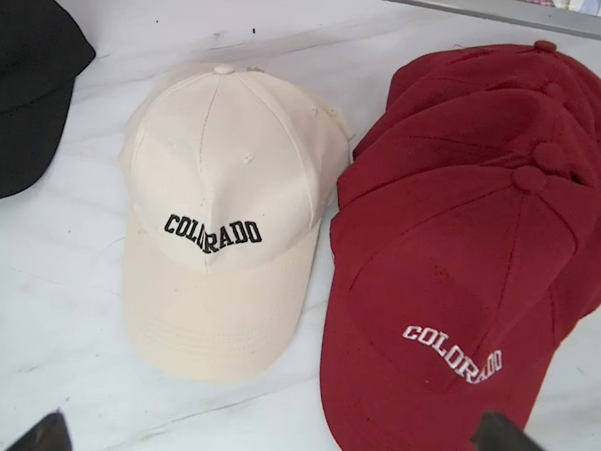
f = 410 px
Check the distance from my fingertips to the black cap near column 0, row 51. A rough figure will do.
40 cm

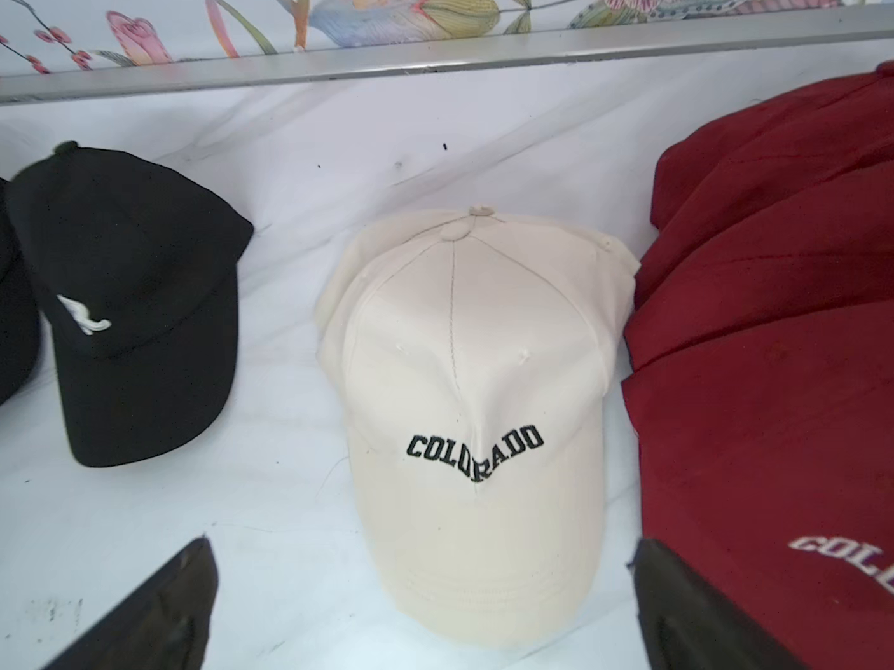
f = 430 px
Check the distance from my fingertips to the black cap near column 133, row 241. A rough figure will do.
29 cm

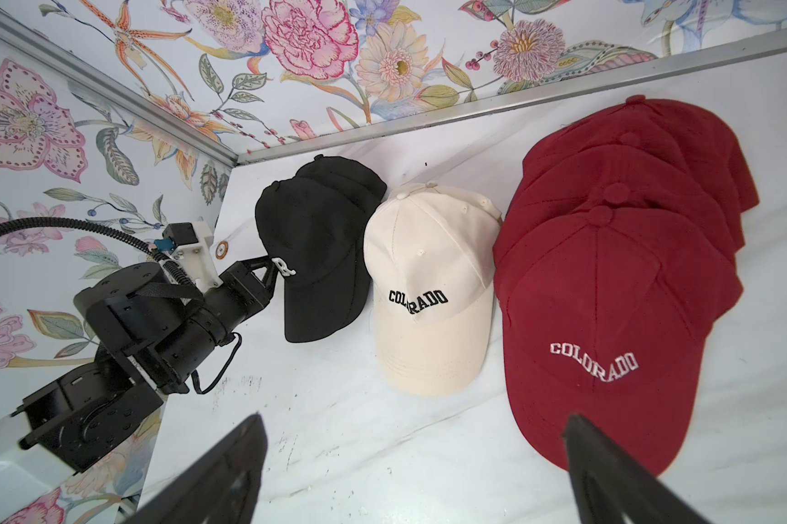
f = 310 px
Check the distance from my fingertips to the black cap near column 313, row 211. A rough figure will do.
39 cm

